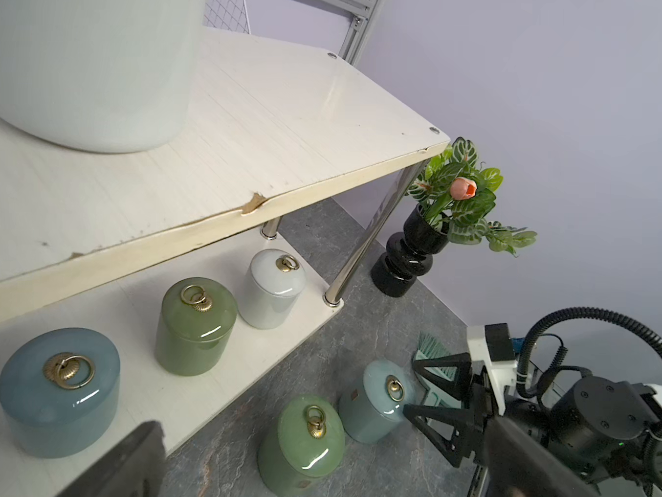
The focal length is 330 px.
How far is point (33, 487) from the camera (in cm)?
26.1
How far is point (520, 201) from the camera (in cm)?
68.8
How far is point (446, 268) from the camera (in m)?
0.821
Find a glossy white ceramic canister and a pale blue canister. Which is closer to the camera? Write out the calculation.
Glossy white ceramic canister: pixel (80, 37), depth: about 9.8 cm
Pale blue canister: pixel (57, 383), depth: about 23.9 cm
Comparison: 9.8 < 23.9
Closer to the camera: glossy white ceramic canister
